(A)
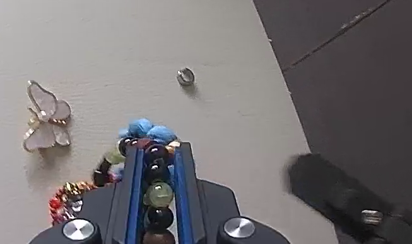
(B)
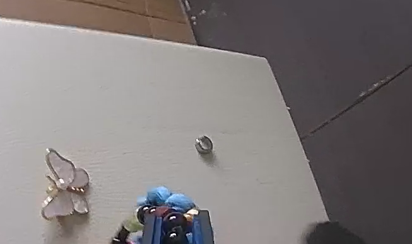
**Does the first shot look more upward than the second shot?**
No

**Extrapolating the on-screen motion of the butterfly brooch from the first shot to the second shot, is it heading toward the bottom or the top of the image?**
The bottom

